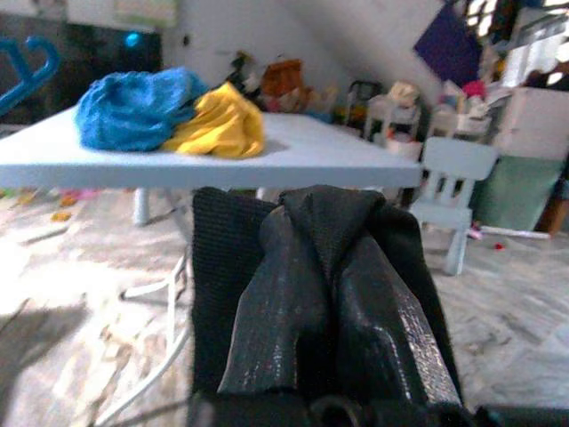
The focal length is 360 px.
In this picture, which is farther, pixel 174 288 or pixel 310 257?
pixel 174 288

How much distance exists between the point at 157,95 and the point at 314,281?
0.646 m

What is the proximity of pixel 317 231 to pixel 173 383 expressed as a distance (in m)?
1.103

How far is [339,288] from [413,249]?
0.039 meters

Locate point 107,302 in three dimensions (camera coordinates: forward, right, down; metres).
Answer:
(1.300, -0.636, 0.333)

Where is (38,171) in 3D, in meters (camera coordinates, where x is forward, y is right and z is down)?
(0.524, -0.356, -0.056)

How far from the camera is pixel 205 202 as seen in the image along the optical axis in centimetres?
10.1

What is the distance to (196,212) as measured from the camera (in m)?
0.101

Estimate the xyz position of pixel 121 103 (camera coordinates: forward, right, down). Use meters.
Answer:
(0.621, -0.280, -0.183)

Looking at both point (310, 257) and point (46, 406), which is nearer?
point (310, 257)

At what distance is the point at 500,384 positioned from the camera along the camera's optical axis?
1.155 m

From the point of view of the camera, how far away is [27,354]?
1.061 m

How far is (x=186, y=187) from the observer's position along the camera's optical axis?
0.586 m

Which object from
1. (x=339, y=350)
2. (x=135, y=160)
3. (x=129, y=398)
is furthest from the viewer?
(x=129, y=398)

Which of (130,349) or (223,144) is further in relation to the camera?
(130,349)

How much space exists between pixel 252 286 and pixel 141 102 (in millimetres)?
637

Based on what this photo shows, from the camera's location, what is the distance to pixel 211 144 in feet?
2.041

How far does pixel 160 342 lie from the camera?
1152 mm

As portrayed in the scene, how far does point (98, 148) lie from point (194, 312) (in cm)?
58.1

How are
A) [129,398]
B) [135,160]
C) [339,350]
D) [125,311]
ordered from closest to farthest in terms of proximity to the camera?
[339,350] < [135,160] < [129,398] < [125,311]

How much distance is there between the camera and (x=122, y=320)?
4.025 ft

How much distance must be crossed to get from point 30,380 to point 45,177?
762 millimetres

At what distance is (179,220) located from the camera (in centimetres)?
84.7
